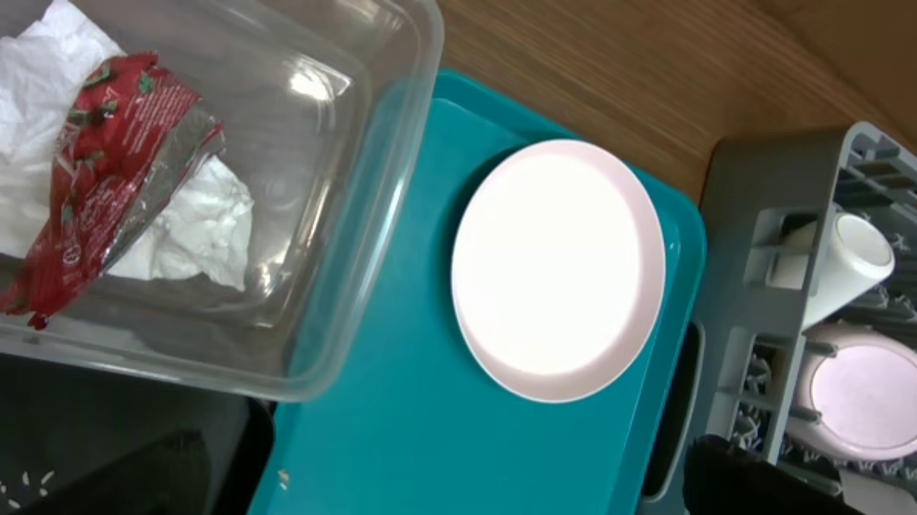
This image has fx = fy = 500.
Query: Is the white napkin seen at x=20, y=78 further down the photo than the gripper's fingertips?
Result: no
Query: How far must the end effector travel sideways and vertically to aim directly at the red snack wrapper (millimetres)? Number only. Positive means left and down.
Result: (133, -34)
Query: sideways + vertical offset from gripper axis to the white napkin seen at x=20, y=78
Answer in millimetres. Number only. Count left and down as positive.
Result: (188, -55)
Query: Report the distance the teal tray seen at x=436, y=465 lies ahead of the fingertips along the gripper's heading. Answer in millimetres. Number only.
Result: 184
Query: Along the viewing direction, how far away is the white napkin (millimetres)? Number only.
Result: 216
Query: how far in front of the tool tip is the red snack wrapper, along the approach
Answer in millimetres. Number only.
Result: 146
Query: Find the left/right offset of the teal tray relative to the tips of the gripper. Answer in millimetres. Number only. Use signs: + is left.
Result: 10
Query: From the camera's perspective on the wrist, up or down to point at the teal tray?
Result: down
